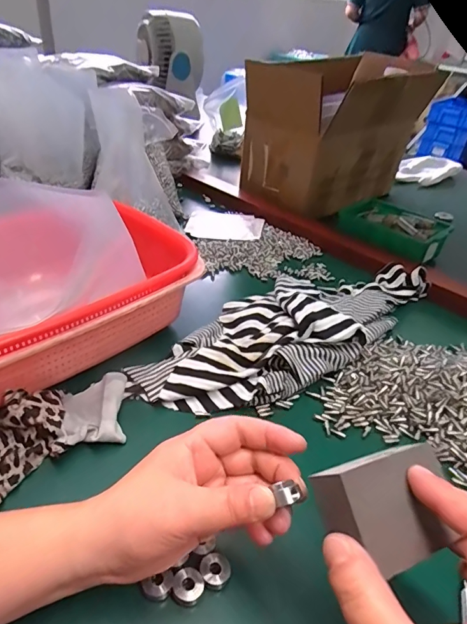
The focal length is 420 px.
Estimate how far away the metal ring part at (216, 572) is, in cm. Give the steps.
Edges: (215, 551), (215, 589)
Real size ≈ 2.5 cm
Size in pixels = 589 − 551 = 38 px
Depth = focal length × real size / size in pixels = 420 × 2.5 / 38 = 27.6 cm
